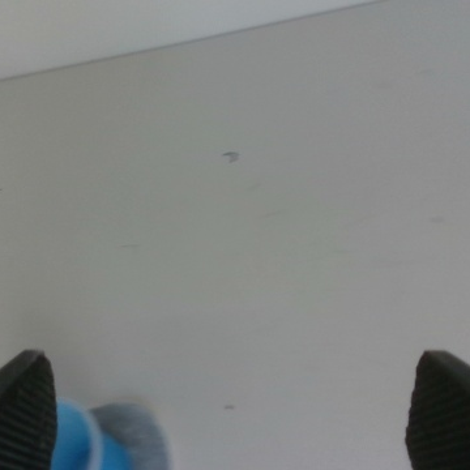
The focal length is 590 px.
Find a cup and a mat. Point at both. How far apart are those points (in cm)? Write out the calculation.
Cup: pixel (73, 438), depth ≈ 35.5 cm
Mat: pixel (133, 431), depth ≈ 39.0 cm
Offset across the image ≈ 3.3 cm
Depth offset = 39.0 - 35.5 = 3.5 cm
Straight-line distance = √(offset across the image² + depth offset²) = √(3.3² + 3.5²) = 4.8 cm
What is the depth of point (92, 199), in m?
0.50
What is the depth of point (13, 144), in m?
0.57
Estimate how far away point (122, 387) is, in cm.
41.2
